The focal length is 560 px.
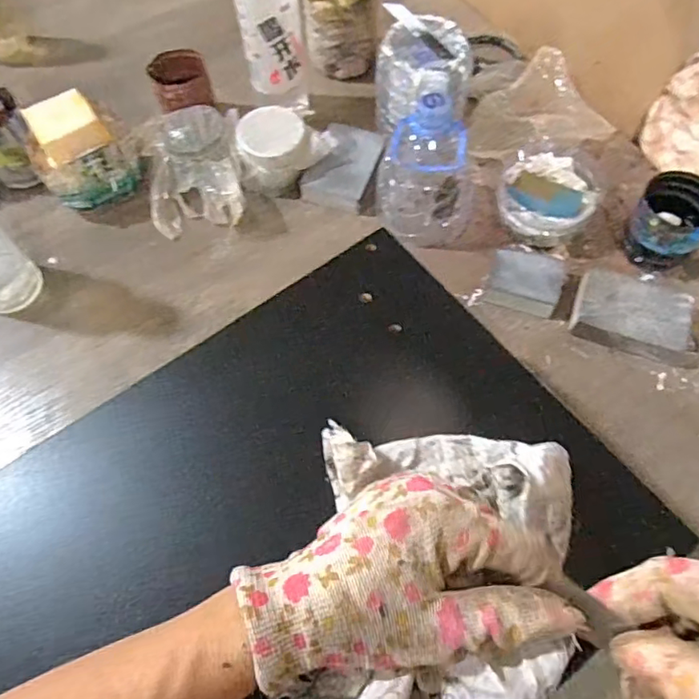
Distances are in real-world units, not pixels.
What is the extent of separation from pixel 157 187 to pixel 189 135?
0.217 feet

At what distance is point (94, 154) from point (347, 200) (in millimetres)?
268

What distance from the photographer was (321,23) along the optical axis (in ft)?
2.223

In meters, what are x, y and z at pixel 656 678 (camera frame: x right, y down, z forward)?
(0.114, 0.122, 0.200)

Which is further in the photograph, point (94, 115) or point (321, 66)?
point (321, 66)

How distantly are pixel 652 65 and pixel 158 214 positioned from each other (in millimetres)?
579

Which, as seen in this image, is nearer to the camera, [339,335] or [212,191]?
[339,335]

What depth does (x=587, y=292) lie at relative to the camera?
21.53 inches

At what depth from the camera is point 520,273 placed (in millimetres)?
556

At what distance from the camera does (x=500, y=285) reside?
54.7 cm

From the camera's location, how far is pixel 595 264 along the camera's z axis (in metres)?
0.580

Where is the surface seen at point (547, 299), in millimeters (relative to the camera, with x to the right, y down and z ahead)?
(191, -48, 536)

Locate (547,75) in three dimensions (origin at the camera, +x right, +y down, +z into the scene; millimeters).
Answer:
(236, -326, 677)

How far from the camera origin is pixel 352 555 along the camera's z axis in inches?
8.79

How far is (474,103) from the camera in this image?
67.4 cm

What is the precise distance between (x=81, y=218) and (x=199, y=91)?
20.4 centimetres

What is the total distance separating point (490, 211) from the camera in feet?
2.055

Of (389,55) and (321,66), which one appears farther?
(321,66)

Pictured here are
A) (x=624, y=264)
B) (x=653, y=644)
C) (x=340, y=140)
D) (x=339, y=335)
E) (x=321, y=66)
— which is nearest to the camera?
(x=653, y=644)

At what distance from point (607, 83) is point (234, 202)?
0.472 meters

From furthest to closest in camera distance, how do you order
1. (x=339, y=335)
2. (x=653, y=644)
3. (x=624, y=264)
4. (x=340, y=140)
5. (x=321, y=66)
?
(x=321, y=66) > (x=340, y=140) > (x=624, y=264) > (x=339, y=335) > (x=653, y=644)

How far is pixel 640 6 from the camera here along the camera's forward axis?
63.2 cm

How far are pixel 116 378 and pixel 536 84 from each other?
58.9 centimetres
